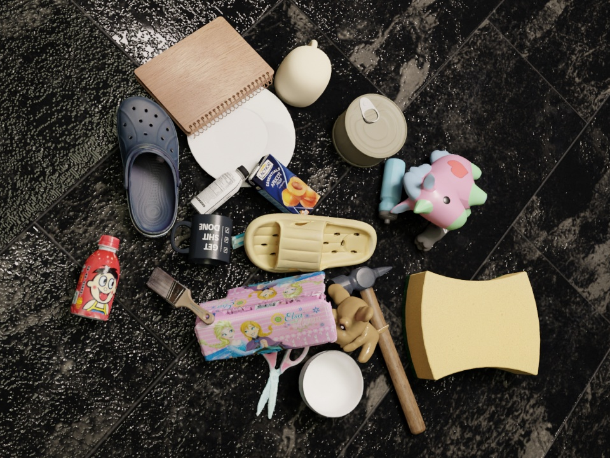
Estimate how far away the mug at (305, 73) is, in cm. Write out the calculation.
Endpoints: (280, 99), (326, 54)
True size: about 12.3 cm
Size in pixels = sqrt((326 - 280)^2 + (99 - 54)^2) = 64 px
Focal length: about 580 px
Distance from the camera = focal length * true size / size in pixels = 580 * 12.3 / 64 = 111.5 cm
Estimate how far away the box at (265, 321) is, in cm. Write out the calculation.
Endpoints: (195, 332), (332, 307)
True size: about 23.9 cm
Size in pixels = sqrt((332 - 195)^2 + (332 - 307)^2) = 139 px
Distance from the camera = focal length * true size / size in pixels = 580 * 23.9 / 139 = 99.7 cm
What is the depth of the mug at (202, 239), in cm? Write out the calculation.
Endpoints: (170, 239), (231, 239)
True size: about 10.6 cm
Size in pixels = 231 - 170 = 61 px
Distance from the camera = focal length * true size / size in pixels = 580 * 10.6 / 61 = 100.8 cm
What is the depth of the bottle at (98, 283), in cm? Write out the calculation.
Endpoints: (111, 235), (87, 317)
True size: about 14.1 cm
Size in pixels = sqrt((111 - 87)^2 + (317 - 235)^2) = 85 px
Distance from the camera = focal length * true size / size in pixels = 580 * 14.1 / 85 = 96.2 cm
